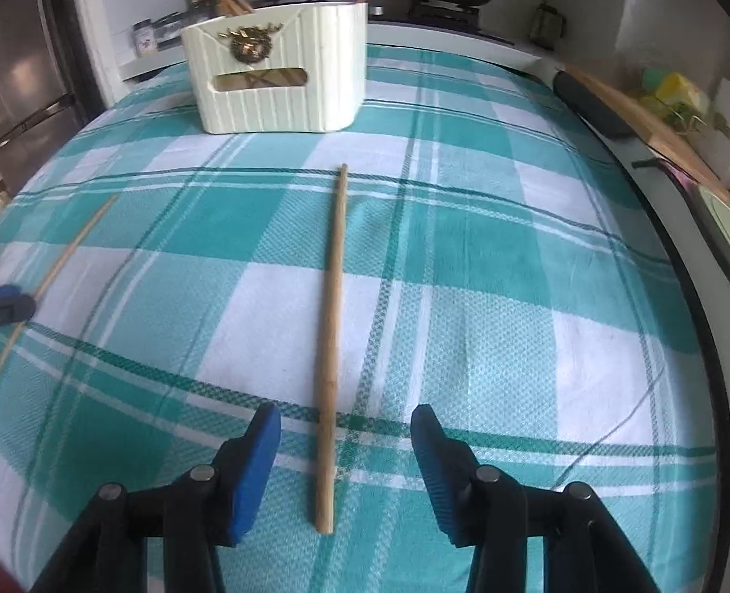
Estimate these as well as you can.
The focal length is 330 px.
**Question:** How far do you reckon the spot at (462, 435) is from the spot at (412, 375), in inches? Tell me briefly.
**Answer:** 1.4 inches or so.

**Question:** What is the distance between the camera and the spot at (508, 184), in inches? Tell me briefly.
**Answer:** Maybe 9.5 inches.

**Question:** From where this photo was taken, how far away is the spot at (241, 439), in inches? Answer in a sentence.
**Answer:** It's roughly 3.4 inches from the lens.

**Question:** Is the distance from the camera to the spot at (118, 128) greater than the distance to the spot at (462, 435)? Answer yes or no.
**Answer:** yes

**Question:** The spot at (508, 184) to the spot at (401, 506), how far, in inches? Answer in a sentence.
**Answer:** They're about 9.6 inches apart.

